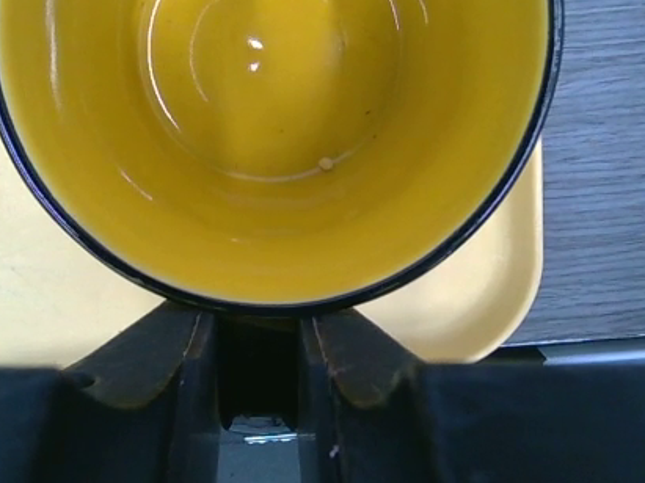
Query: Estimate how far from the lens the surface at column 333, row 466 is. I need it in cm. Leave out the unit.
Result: 5.5
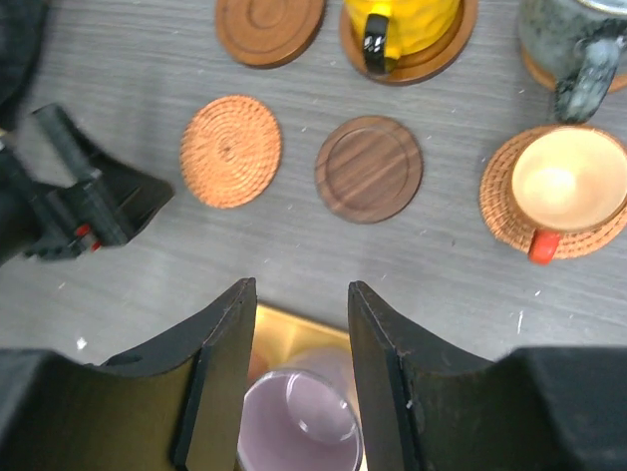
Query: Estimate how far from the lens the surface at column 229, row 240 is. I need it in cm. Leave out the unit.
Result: 37.0
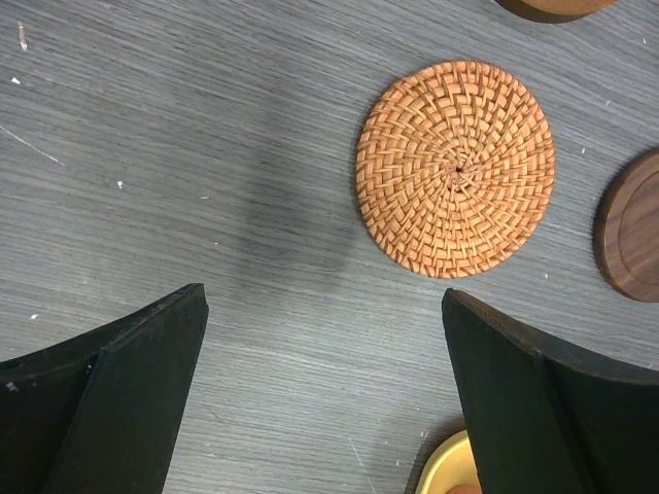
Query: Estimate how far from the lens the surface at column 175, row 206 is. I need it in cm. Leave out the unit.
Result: 18.4
